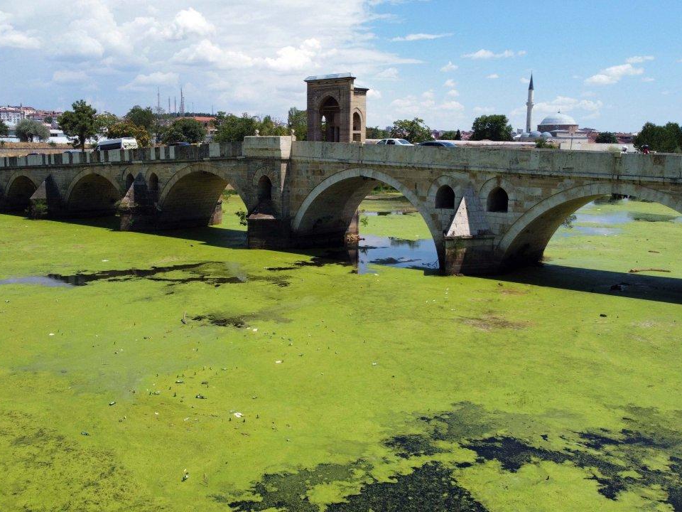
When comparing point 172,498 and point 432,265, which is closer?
point 172,498

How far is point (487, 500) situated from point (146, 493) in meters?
3.86

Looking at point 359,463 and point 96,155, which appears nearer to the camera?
point 359,463

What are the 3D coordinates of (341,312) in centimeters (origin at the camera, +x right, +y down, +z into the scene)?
(0, 128, 1543)

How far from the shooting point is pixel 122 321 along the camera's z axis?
14399mm

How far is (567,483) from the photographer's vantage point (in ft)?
26.5

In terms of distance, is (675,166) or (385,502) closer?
(385,502)

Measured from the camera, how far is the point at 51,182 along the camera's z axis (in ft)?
111

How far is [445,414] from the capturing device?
9937 millimetres

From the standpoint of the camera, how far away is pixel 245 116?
6742 centimetres

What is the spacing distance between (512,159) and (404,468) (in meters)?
11.7

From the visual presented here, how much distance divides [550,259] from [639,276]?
301 centimetres

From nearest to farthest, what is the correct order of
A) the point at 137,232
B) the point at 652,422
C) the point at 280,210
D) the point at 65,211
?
the point at 652,422
the point at 280,210
the point at 137,232
the point at 65,211

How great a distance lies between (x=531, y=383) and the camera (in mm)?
11157

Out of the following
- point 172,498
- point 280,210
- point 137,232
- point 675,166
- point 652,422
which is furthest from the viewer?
point 137,232

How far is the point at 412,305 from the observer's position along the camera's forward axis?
52.4ft

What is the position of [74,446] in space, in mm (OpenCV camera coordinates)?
(-3464, 2476, 8644)

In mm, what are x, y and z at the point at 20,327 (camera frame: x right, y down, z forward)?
(-6753, 1507, 13940)

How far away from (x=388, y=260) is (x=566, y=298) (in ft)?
22.3

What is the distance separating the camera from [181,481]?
787cm

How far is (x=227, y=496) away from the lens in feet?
24.8

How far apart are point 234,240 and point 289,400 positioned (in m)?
16.6

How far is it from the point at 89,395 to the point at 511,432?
247 inches
